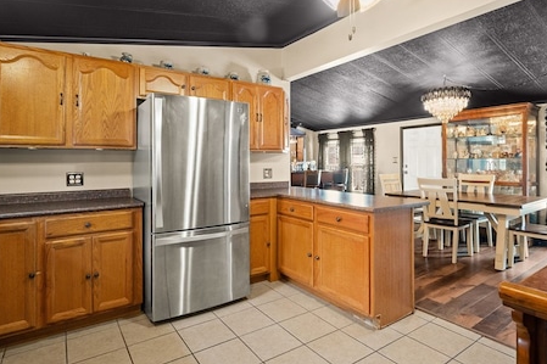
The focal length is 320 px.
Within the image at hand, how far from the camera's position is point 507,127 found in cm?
472

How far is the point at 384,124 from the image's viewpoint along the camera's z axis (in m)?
7.10

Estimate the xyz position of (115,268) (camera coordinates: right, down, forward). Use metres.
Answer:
(-1.19, 0.64, 2.51)

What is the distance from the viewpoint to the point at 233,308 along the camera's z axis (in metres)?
2.77

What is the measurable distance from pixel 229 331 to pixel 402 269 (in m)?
1.37

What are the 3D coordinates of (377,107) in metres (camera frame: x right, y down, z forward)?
(2.09, -1.51, 6.29)

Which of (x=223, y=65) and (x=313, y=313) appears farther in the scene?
(x=223, y=65)

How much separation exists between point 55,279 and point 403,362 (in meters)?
2.34

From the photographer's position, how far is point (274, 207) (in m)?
3.26

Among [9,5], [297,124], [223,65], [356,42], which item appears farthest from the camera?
[297,124]

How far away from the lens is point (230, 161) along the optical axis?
2743 millimetres

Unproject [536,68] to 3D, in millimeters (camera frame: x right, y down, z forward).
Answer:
(3269, -1409, 3787)

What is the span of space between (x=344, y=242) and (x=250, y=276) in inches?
42.1

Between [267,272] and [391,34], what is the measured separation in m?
2.49

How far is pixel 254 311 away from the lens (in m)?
2.72

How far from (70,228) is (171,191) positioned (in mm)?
709

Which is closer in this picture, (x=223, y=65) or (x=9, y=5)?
(x=9, y=5)

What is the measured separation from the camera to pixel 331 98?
247 inches

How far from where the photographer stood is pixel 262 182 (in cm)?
379

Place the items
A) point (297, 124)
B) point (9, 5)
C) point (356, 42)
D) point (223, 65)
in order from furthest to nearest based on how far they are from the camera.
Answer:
1. point (297, 124)
2. point (223, 65)
3. point (356, 42)
4. point (9, 5)

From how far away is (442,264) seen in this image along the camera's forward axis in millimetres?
3777

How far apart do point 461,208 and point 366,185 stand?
12.7ft

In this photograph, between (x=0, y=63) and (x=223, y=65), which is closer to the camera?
(x=0, y=63)
